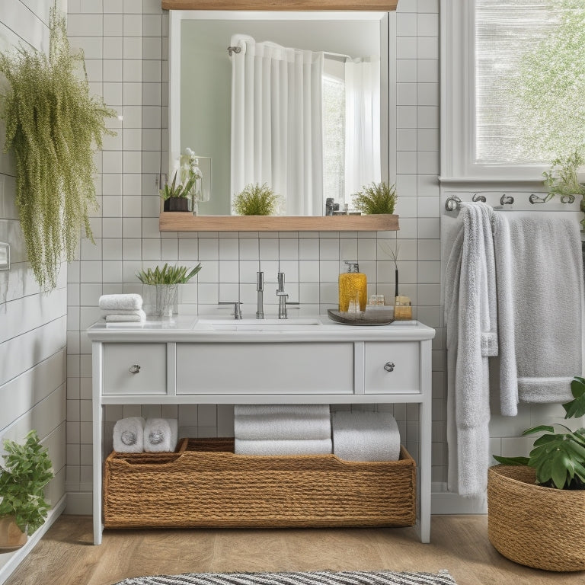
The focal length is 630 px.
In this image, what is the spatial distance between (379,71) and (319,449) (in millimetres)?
1561

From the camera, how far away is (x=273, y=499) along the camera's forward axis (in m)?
2.34

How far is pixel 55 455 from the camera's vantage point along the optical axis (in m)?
2.51

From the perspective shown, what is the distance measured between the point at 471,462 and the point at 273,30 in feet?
6.24

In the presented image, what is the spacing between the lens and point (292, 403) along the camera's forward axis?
2279 mm

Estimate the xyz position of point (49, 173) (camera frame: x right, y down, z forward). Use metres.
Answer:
(-0.78, -0.38, 2.02)

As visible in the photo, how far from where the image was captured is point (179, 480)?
2332mm

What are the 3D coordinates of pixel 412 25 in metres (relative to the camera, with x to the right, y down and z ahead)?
(0.50, -1.12, 2.63)

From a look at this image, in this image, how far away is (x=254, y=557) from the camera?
2184 mm

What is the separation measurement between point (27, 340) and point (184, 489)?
785 mm

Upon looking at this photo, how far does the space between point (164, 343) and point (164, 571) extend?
30.1 inches

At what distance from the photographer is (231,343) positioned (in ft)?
7.41

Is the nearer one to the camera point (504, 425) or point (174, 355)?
point (174, 355)

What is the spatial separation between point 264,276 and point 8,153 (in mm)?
1087

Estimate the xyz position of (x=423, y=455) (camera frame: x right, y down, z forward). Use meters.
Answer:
(0.49, 0.60, 2.33)

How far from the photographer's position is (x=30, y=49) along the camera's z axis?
221 cm

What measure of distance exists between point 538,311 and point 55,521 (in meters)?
2.11

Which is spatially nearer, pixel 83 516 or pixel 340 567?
pixel 340 567

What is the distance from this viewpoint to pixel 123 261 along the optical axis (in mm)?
2631

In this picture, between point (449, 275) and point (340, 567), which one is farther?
point (449, 275)

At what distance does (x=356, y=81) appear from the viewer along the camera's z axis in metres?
2.61
